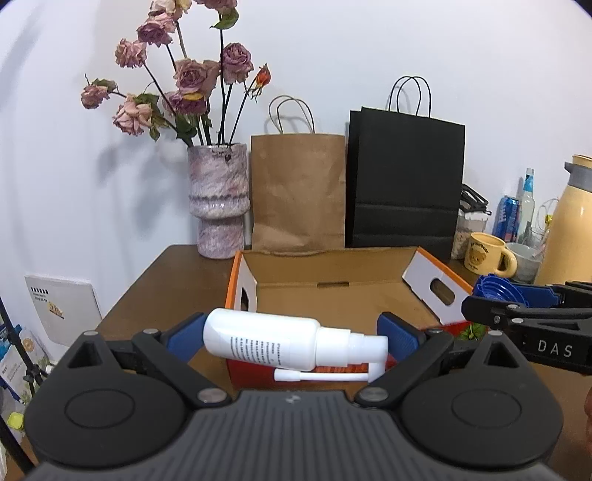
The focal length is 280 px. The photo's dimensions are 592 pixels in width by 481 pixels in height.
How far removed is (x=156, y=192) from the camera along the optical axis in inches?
25.35

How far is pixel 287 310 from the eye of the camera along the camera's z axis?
1.368 ft

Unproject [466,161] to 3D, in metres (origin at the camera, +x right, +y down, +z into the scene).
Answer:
(0.474, -0.234, 0.627)

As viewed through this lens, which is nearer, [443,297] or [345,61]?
[443,297]

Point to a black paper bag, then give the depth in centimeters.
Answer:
(405,184), 53.9 centimeters

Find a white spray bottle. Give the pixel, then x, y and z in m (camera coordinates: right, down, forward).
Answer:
(266, 341), at (-0.013, 0.046, 0.128)

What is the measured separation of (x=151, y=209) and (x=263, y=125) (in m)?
0.362

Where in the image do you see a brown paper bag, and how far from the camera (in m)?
(297, 192), 0.587 m

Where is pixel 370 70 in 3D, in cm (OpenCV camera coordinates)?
(18.4, -42.1, 54.4)

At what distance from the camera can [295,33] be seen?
1.664ft

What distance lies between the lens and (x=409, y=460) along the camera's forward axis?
0.036 m

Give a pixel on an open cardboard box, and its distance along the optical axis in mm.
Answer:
[333,299], 448 mm

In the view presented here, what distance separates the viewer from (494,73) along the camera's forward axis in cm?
52.0

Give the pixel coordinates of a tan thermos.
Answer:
(570,225)

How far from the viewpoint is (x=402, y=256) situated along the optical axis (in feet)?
1.604

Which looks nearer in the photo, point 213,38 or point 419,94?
point 213,38

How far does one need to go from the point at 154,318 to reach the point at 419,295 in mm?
439

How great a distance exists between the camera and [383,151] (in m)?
0.518

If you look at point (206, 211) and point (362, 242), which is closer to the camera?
point (206, 211)

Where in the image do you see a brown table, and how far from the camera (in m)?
(155, 288), 0.460 m

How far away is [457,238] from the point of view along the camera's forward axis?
595 millimetres

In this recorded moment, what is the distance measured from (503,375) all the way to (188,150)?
576 millimetres

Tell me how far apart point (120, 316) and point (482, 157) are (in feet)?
3.038
